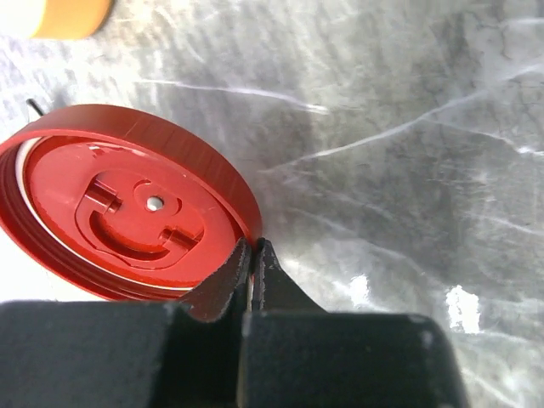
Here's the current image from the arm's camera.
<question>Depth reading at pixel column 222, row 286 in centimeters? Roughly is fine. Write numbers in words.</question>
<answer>nine centimetres</answer>
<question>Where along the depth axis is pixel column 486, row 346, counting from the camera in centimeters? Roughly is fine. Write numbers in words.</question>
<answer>twelve centimetres</answer>
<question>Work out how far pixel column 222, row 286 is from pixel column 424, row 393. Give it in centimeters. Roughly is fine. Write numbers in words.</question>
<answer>seven centimetres</answer>
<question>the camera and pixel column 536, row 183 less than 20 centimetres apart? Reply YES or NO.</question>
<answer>YES</answer>
